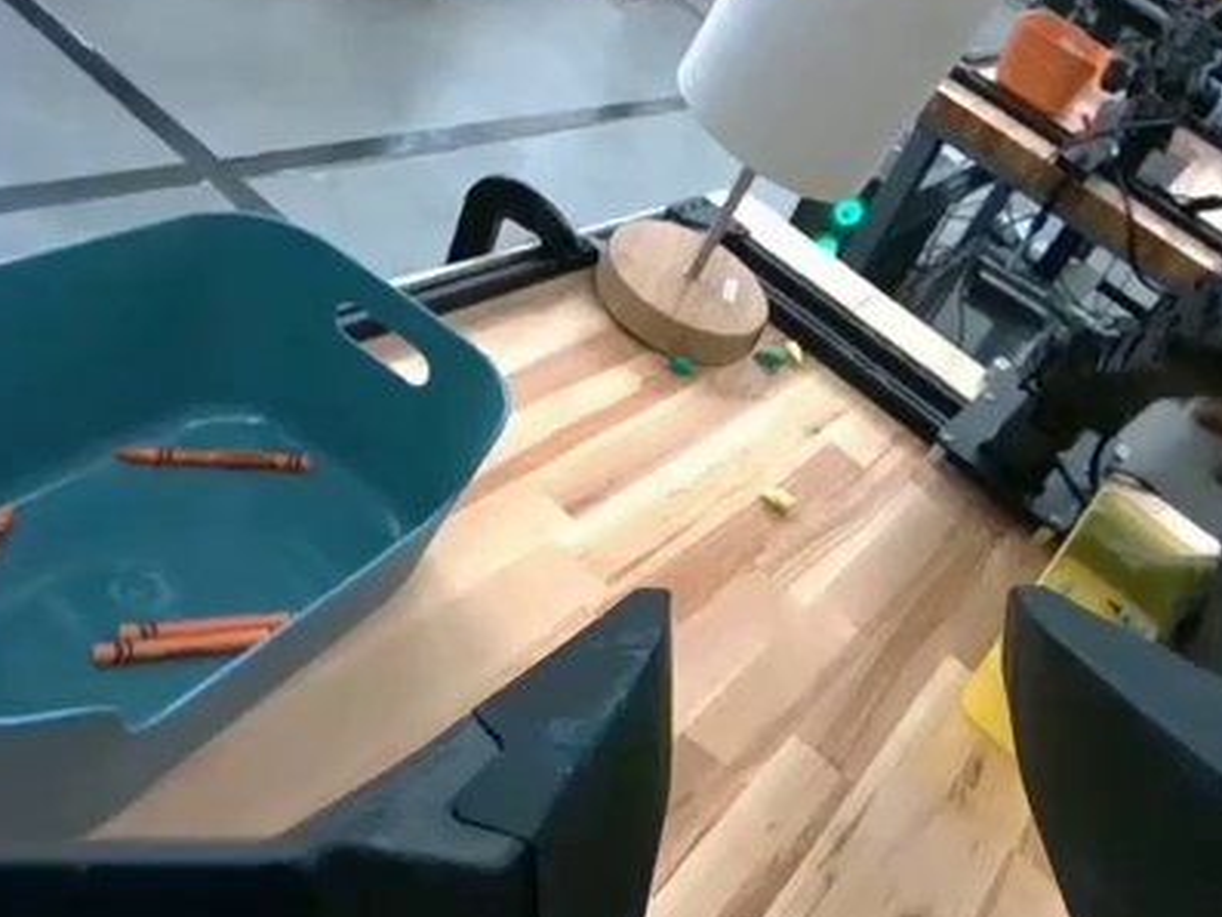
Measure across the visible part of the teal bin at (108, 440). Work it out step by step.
True size ≈ 22.0 cm
Edges: (60, 249), (187, 750)
Apparent size = √((187 − 60)² + (750 − 249)²) = 517 px
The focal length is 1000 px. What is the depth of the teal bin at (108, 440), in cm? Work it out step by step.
Depth = focal length × true size ÷ apparent size = 1000 × 22.0 ÷ 517 = 42.6 cm
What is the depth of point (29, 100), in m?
2.087
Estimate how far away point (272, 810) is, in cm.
40.8
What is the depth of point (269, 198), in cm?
220.2
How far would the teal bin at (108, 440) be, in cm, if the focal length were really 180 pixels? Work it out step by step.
Depth = focal length × true size ÷ apparent size = 180 × 22.0 ÷ 517 = 7.7 cm
